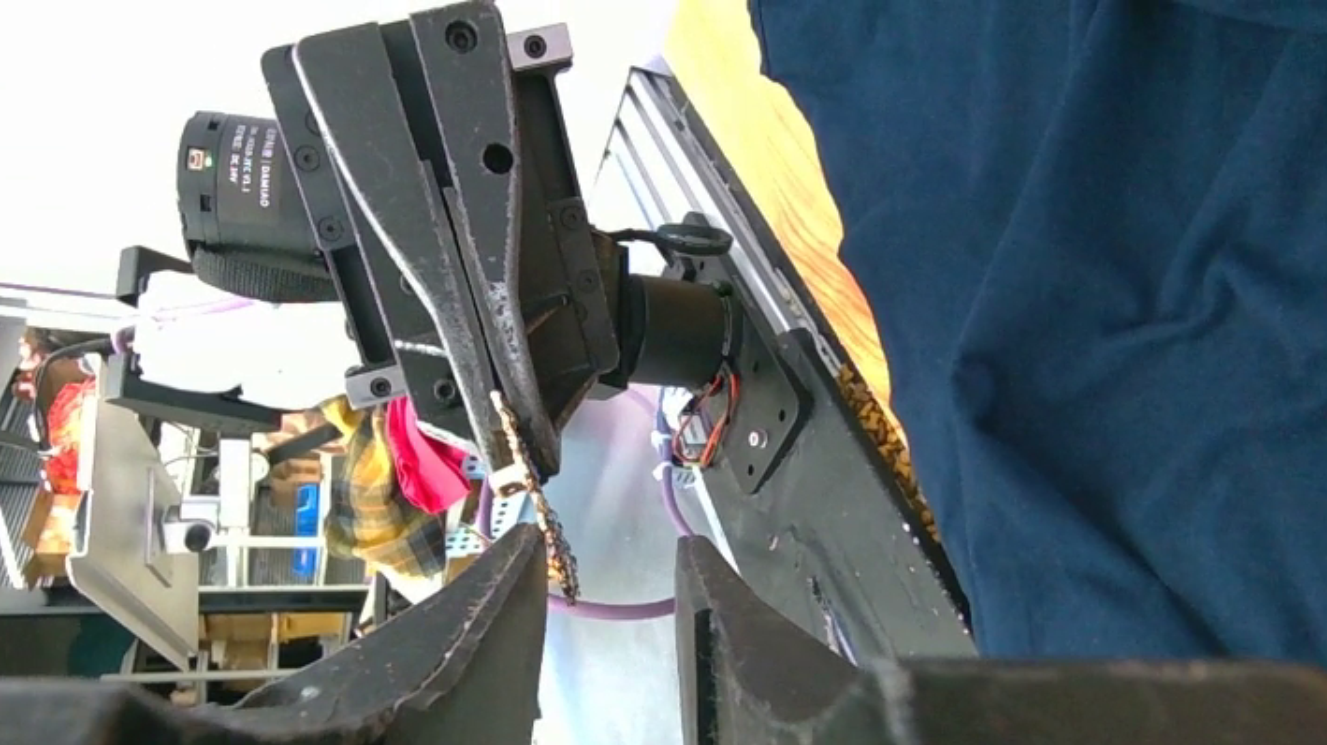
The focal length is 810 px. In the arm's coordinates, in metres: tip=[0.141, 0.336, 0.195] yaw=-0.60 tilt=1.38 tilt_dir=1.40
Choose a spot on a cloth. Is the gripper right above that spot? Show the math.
Cloth: at (1137, 176)
Going straight down, the gripper lands at: (1207, 567)
Offset right in the picture ~ 0.001 m
Offset up in the picture ~ 0.117 m
Picture right, in the arm's axes = (cos(yaw), sin(yaw)) = (cos(-0.60), sin(-0.60)) = (0.825, -0.565)
Picture up, in the arm's axes = (-sin(yaw), cos(yaw)) = (0.565, 0.825)
Move = offset right * picture right + offset up * picture up = 0.001 * (0.825, -0.565) + 0.117 * (0.565, 0.825) = (0.067, 0.096) m
Target = tip + move = (0.141, 0.336) + (0.067, 0.096) = (0.208, 0.432) m
Length of the move = sqrt(0.067**2 + 0.096**2) = 0.117 m
Lined up (within 0.02 m)? 0.117 >= 0.02, so no
